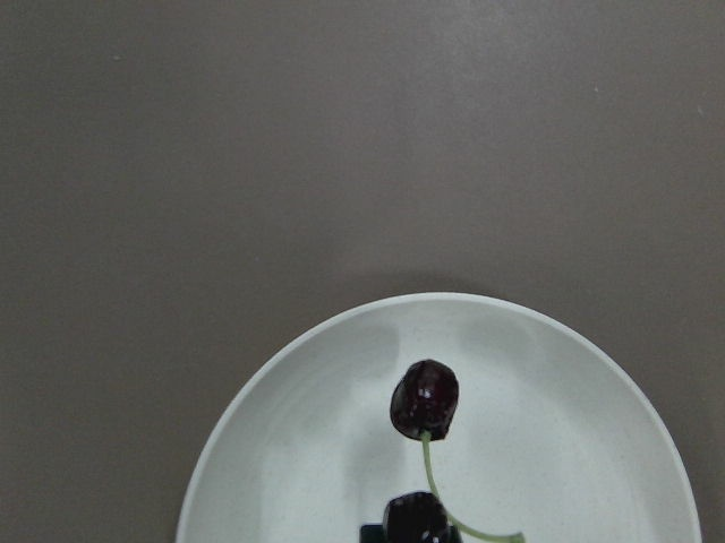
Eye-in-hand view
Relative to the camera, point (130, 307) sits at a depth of 229 mm.
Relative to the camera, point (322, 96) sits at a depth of 245 mm.
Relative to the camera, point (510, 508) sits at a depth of 223 mm.
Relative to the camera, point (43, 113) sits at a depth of 237 mm.
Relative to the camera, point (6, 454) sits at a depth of 219 mm.
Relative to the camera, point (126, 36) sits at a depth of 243 mm.
